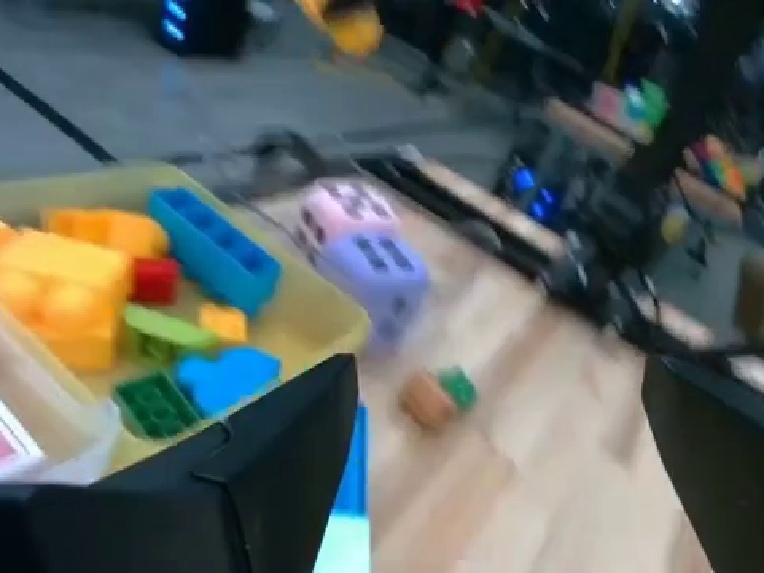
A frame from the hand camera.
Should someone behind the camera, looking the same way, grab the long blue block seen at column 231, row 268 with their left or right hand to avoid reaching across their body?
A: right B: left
B
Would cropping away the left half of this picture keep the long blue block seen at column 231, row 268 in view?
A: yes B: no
B
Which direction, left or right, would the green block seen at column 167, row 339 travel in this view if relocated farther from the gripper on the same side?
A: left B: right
A
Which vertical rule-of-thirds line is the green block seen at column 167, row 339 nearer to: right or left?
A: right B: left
B
